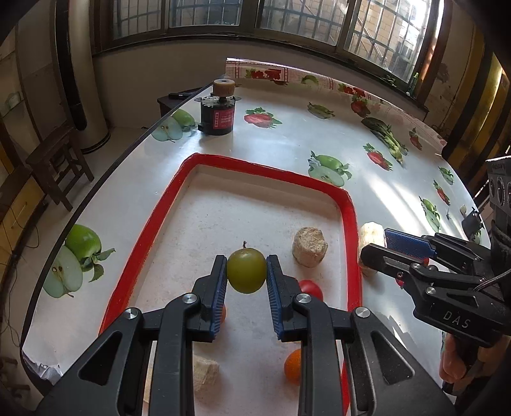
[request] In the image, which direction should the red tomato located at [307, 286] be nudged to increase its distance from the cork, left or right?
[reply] Right
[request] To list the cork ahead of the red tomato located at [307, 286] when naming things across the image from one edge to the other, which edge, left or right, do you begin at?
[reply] Left
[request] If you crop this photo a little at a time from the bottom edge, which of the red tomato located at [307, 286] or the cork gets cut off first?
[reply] The red tomato
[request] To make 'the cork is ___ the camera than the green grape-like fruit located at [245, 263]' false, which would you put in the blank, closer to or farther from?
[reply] Closer to
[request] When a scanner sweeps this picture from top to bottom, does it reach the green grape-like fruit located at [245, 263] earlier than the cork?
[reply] No
